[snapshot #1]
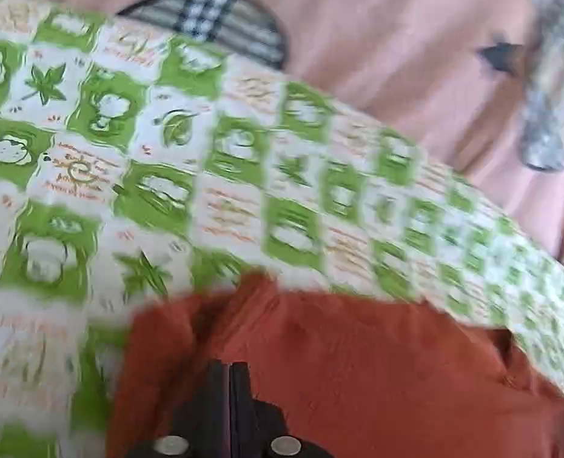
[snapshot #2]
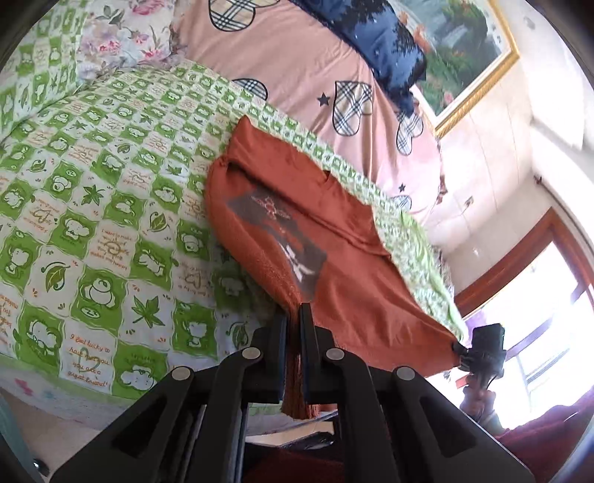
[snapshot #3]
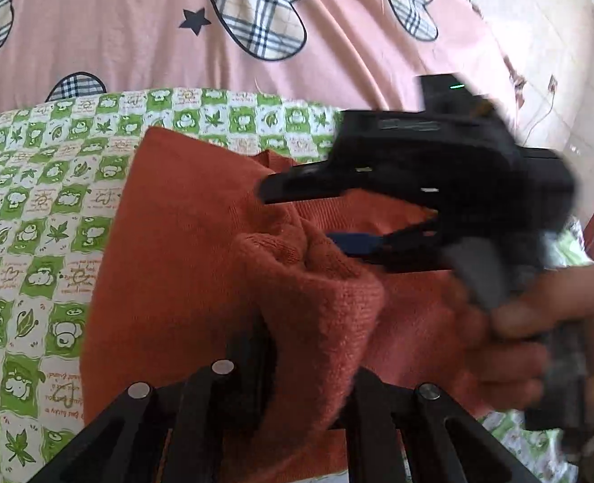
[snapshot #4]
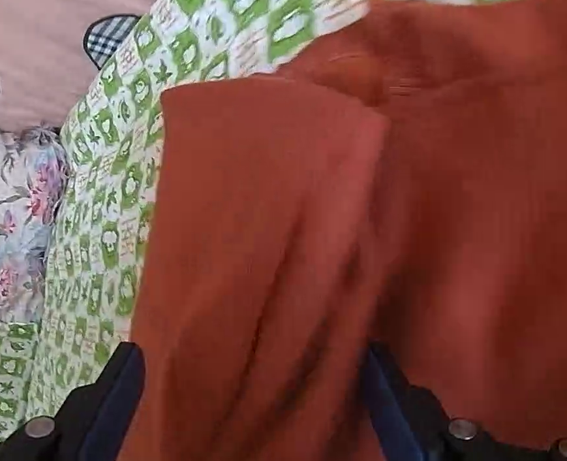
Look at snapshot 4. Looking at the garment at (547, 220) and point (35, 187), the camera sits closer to the garment at (547, 220).
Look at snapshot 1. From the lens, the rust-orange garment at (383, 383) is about 168 mm away.
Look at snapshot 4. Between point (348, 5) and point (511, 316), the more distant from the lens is point (348, 5).
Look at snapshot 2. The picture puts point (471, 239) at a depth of 1762 mm.
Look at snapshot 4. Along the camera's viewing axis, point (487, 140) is 119 mm out.
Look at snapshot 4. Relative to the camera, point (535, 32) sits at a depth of 104 mm.
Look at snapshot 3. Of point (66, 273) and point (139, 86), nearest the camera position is point (66, 273).
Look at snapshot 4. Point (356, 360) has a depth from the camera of 117 mm.
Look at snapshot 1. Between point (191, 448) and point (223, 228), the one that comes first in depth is point (191, 448).
